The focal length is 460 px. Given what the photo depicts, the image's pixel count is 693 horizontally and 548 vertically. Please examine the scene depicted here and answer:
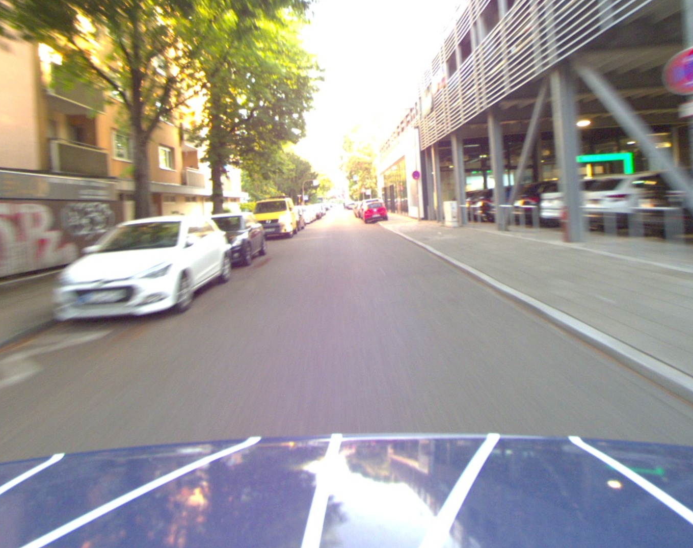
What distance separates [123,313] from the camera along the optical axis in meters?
6.39

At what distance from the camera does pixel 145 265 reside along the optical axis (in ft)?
22.2

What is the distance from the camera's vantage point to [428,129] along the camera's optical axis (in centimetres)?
2532

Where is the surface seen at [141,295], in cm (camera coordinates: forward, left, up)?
(632, 278, -27)

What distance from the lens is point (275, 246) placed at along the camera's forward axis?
18403mm

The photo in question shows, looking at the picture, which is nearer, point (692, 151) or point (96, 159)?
point (96, 159)

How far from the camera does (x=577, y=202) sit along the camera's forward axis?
1099 cm

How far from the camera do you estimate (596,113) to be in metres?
20.6

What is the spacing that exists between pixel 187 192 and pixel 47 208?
659 inches

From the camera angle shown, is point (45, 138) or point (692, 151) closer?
point (45, 138)

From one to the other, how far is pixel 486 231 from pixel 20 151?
16354 mm

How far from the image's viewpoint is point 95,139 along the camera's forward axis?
18.2 metres

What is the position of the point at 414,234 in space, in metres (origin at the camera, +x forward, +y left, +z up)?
(19.59, -2.81, 1.76)

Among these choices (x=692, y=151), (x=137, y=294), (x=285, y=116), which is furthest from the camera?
(x=692, y=151)

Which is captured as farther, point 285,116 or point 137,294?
point 285,116

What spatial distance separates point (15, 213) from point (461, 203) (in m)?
17.0

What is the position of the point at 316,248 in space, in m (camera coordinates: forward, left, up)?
(16.50, 1.11, 0.97)

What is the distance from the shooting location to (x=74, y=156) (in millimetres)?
16008

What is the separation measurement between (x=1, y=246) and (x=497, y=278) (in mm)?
9853

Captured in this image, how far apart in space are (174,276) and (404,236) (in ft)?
43.6

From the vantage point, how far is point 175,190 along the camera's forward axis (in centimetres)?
2492

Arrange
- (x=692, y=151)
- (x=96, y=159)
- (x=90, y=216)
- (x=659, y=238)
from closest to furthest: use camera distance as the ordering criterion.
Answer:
(x=659, y=238), (x=90, y=216), (x=96, y=159), (x=692, y=151)

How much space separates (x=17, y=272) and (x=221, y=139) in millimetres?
14173
